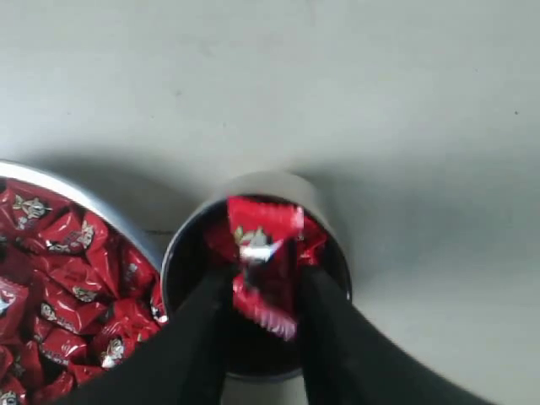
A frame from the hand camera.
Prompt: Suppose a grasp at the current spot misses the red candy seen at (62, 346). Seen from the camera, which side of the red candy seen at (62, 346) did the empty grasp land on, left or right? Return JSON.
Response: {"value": "right"}

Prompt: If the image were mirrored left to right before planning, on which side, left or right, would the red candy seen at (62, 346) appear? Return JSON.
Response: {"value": "right"}

